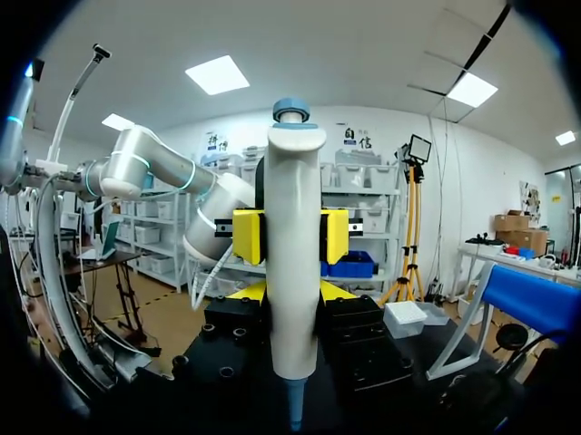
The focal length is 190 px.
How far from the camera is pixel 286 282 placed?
0.076 meters

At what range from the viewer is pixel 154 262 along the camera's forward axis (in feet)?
7.290

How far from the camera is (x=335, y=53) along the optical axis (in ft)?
4.425

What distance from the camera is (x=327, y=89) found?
1.971 metres

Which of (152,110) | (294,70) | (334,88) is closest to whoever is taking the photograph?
(294,70)

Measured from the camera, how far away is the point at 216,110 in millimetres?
2449

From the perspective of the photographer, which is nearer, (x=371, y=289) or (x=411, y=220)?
(x=411, y=220)

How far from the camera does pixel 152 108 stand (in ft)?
6.669

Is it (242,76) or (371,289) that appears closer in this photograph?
(242,76)

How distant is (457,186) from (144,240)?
4.688 metres

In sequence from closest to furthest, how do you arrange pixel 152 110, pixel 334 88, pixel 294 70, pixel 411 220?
pixel 411 220
pixel 294 70
pixel 334 88
pixel 152 110

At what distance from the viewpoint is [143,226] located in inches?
103.21

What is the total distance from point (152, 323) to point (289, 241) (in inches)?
81.43

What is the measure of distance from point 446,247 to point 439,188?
81.5cm

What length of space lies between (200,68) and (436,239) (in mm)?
3509

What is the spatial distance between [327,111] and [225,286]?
255.7 cm

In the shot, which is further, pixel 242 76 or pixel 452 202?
pixel 452 202

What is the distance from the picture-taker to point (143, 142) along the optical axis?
1.124 feet

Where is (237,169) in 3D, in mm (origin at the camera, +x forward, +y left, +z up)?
(1985, 620, 458)

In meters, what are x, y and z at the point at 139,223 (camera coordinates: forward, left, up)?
(2.585, 2.765, -0.203)

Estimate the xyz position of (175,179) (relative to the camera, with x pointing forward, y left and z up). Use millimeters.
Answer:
(487, 354, 96)

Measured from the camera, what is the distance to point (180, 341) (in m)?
1.122

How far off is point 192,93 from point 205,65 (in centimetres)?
69.1
